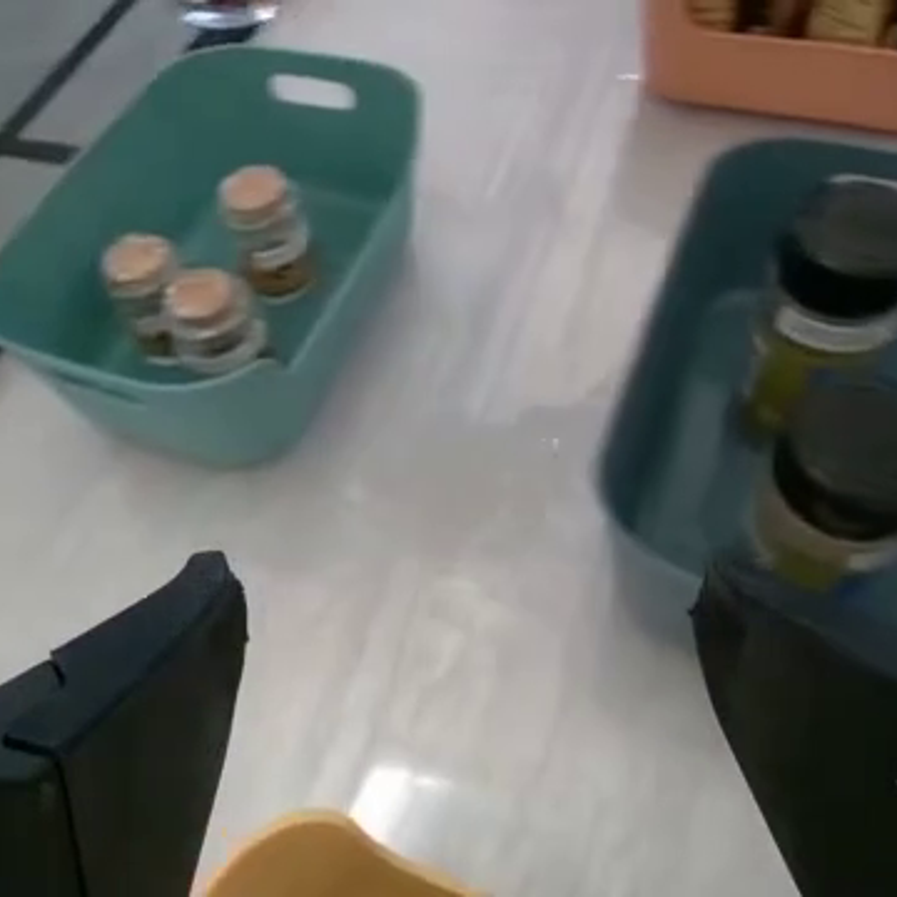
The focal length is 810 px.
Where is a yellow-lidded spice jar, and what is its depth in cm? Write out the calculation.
Position in the image: (262, 210)
Edge pixels: (245, 167), (292, 295)
Size in pixels = sqrt((292 - 245)^2 + (295 - 167)^2) = 136 px
Physical size ≈ 6.4 cm
Distance from the camera = focal length * physical size / size in pixels = 810 * 6.4 / 136 = 38.1 cm
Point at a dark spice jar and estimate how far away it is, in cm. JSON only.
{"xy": [870, 459], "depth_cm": 21.2}
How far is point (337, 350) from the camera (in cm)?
36.8
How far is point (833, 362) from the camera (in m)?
0.28
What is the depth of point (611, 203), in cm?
42.7
